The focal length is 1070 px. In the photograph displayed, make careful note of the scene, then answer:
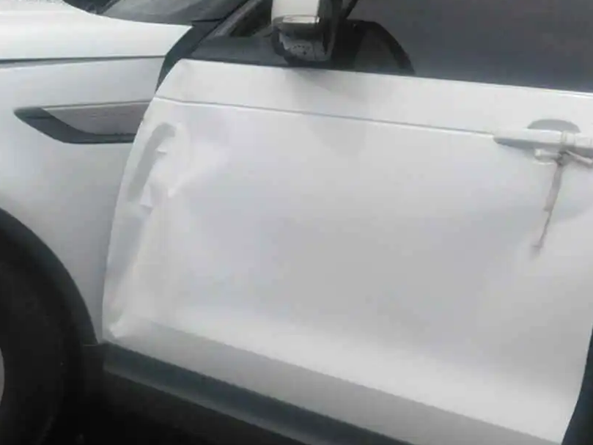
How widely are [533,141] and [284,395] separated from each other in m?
0.82

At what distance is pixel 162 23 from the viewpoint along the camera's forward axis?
2796mm

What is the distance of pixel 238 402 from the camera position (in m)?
2.55

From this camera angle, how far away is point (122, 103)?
8.82 ft

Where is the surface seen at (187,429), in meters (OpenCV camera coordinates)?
(-0.27, 0.51, 2.61)

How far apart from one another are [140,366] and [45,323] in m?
0.27

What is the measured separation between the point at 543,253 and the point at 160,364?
1.00 meters

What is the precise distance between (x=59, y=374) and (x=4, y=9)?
1.12 m

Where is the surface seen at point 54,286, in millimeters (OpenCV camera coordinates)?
(-618, 163, 2710)

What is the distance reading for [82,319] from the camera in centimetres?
272

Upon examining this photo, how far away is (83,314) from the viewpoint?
2.71 metres

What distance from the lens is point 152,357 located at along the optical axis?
2644 mm

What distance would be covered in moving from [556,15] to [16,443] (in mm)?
1712

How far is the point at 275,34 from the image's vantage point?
2546 millimetres

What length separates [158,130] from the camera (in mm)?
2596

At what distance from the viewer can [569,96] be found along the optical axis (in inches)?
87.4

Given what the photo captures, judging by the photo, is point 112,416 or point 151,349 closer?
point 151,349

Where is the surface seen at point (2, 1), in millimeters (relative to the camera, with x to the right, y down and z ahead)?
(-950, -715, 3414)

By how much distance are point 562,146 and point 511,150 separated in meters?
0.11
